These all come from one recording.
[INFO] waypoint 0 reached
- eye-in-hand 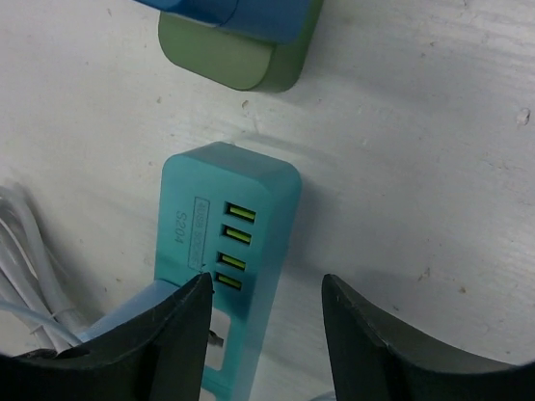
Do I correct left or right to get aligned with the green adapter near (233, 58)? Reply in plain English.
The lateral correction needed for the green adapter near (233, 58) is to the left.
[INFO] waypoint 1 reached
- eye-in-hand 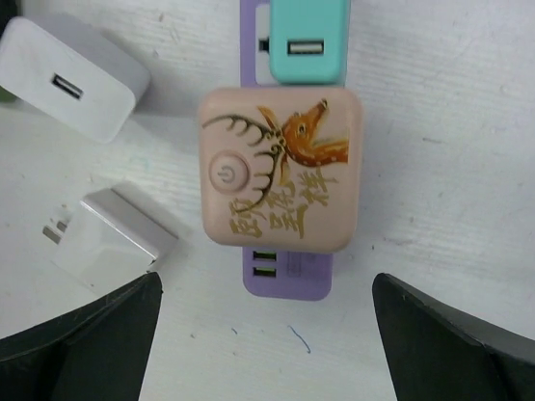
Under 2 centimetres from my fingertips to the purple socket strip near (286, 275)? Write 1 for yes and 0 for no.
0
